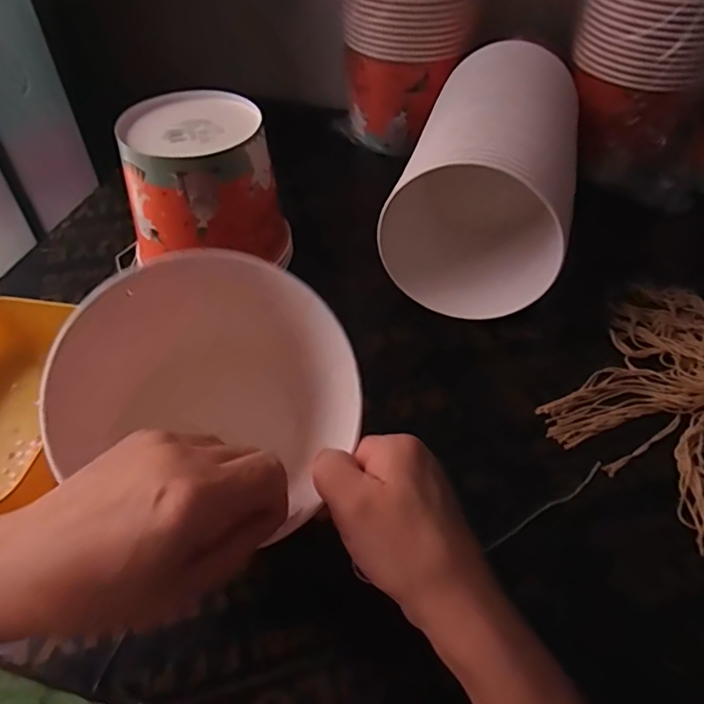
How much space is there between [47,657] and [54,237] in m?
0.458

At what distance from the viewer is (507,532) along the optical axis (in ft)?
1.283

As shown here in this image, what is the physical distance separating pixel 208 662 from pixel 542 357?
1.210ft

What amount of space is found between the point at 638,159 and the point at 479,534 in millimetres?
520

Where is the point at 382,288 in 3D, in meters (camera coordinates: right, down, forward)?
(0.031, -0.066, 0.563)

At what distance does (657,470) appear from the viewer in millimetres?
429

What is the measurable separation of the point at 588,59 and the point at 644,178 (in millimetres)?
155

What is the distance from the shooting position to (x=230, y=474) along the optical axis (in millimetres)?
225

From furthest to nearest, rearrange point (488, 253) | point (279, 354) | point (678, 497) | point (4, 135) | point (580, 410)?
1. point (4, 135)
2. point (488, 253)
3. point (580, 410)
4. point (678, 497)
5. point (279, 354)

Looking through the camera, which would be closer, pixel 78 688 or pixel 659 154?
pixel 78 688

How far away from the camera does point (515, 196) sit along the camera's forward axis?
552 mm

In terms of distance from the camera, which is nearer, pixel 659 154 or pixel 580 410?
pixel 580 410

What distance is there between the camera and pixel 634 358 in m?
0.509

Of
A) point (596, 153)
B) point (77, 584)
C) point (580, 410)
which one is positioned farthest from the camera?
point (596, 153)

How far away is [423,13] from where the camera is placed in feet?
2.031

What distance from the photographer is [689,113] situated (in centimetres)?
62.9

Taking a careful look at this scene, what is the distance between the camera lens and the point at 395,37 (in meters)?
0.639

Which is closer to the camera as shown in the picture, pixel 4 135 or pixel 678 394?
pixel 678 394

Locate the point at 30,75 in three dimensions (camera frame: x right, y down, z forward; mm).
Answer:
(-421, -362, 708)

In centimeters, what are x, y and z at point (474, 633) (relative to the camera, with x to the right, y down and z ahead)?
(5.1, 11.8, 22.6)

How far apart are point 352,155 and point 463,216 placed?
277 mm

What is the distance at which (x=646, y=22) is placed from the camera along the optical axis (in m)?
0.568

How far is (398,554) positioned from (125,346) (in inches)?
7.62
